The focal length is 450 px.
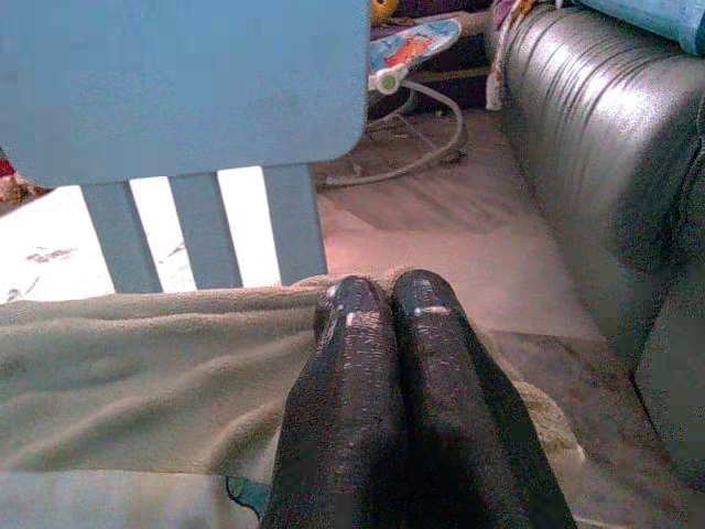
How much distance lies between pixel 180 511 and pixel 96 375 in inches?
1.98

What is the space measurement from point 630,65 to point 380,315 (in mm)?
621

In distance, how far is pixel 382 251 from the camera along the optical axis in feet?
3.346

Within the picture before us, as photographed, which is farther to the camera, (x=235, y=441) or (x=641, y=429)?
(x=641, y=429)

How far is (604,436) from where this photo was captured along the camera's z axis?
2.056 feet

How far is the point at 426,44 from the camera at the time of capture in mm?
1315

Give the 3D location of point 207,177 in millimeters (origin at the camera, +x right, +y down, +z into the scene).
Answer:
(-134, -78, 404)

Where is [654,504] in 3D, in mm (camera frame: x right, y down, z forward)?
(365, 292, 555)

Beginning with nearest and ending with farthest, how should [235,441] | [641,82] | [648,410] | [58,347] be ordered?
[235,441]
[58,347]
[641,82]
[648,410]

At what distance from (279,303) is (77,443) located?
57 mm

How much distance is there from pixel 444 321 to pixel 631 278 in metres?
0.560

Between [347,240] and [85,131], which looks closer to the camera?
[85,131]

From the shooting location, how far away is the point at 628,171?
0.462 metres

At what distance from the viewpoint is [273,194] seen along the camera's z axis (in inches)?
15.77

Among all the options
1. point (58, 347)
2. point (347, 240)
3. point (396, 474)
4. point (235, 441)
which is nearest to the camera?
point (396, 474)

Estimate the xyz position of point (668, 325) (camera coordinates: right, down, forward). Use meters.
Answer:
(0.352, 0.069, 0.509)

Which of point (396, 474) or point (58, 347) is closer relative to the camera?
point (396, 474)

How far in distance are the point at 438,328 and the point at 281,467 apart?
3.0 centimetres

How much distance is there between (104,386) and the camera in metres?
0.119

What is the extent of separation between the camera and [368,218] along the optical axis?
1147mm

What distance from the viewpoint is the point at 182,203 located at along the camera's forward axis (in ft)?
1.354

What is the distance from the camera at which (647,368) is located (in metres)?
0.567

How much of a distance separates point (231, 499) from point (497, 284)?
0.851 meters
